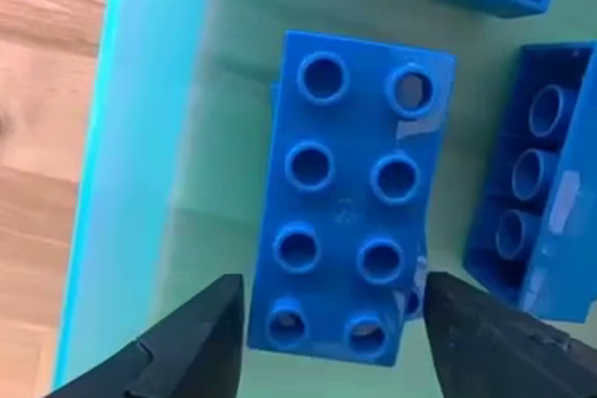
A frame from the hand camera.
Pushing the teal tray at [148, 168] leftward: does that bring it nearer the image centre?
No.

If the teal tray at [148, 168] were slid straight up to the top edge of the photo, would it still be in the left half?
Yes.

